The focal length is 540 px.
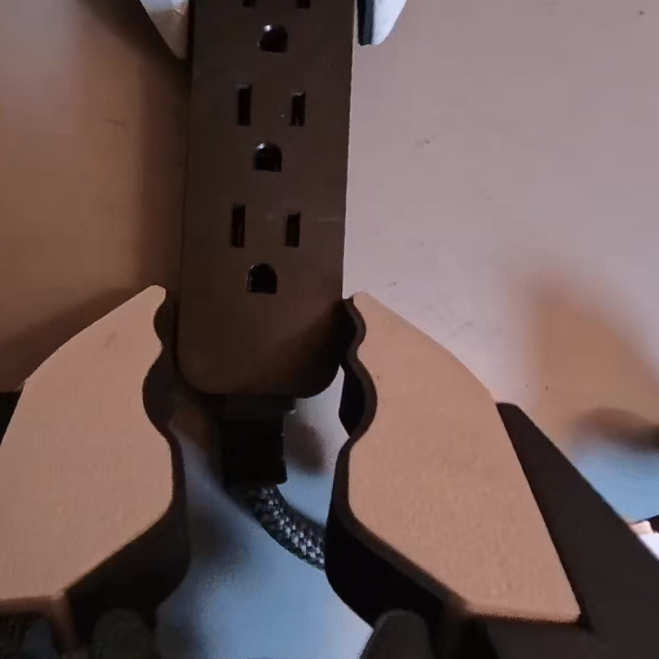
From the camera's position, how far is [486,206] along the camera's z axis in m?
0.17

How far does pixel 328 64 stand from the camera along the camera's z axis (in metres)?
0.13

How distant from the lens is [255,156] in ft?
0.43

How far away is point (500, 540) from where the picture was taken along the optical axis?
0.07 meters

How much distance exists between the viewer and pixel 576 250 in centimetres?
17.7

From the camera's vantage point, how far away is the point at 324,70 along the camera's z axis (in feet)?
0.43
